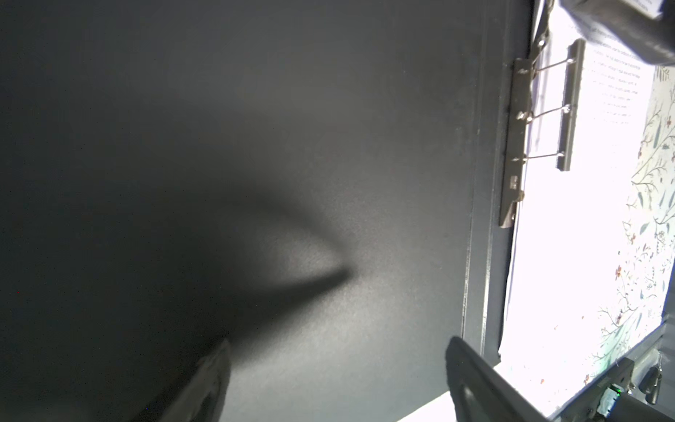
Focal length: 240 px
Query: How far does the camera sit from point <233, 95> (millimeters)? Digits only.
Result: 83
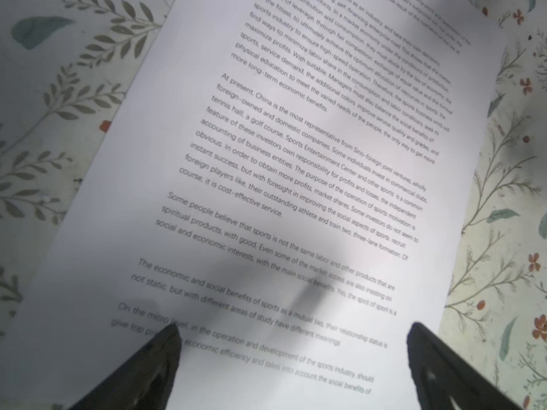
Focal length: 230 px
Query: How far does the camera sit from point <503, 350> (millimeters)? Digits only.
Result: 149
